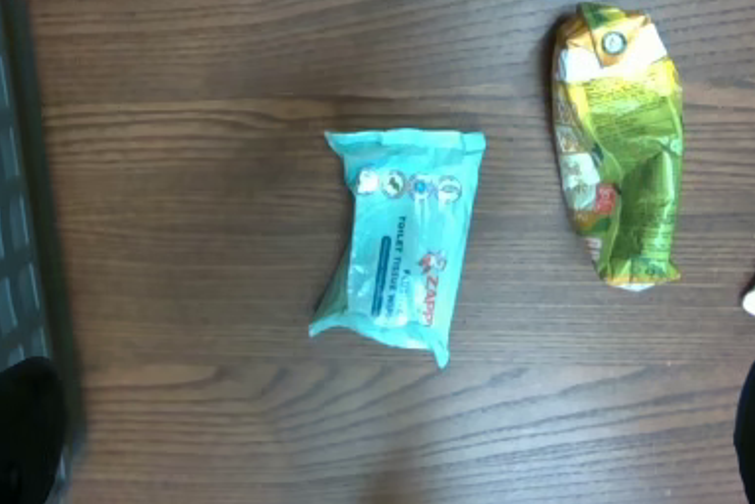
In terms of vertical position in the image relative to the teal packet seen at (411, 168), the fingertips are further down.
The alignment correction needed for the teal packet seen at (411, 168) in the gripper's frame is 1.2 cm right and 7.7 cm down.
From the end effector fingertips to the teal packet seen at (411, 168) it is 24.8 cm.
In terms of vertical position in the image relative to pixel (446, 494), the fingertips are further up.
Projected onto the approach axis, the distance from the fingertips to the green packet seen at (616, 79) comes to 21.0 cm.
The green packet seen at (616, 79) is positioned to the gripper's right.
